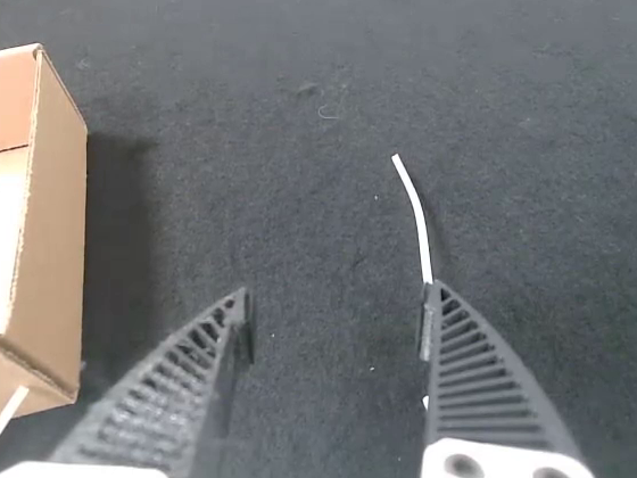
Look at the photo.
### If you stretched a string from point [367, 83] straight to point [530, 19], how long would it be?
4.2 inches

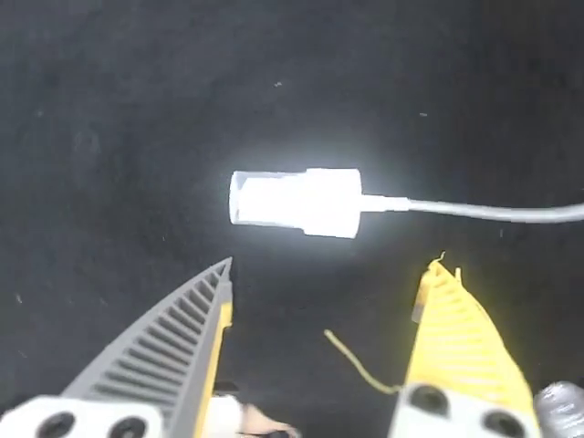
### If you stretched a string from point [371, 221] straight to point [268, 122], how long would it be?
2.1 inches

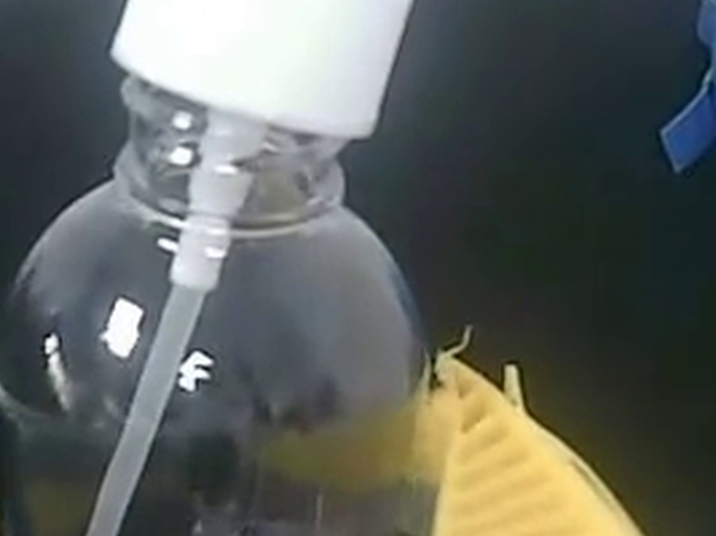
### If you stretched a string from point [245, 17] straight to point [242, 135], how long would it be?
0.4 inches

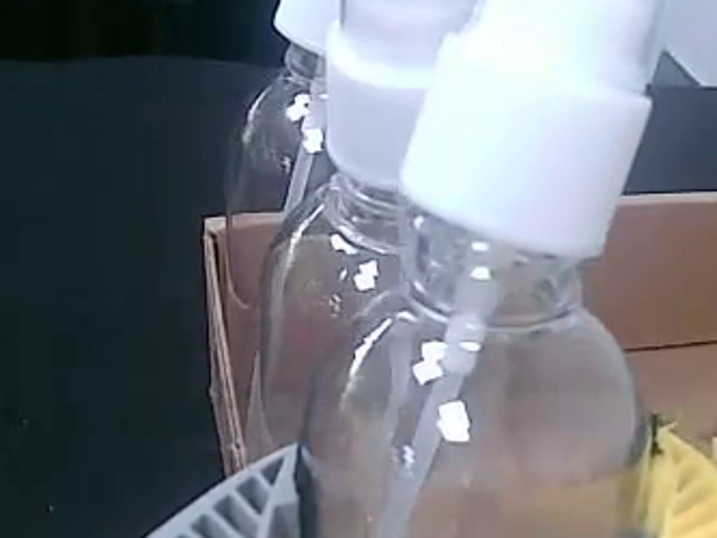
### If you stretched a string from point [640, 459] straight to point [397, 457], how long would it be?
1.2 inches

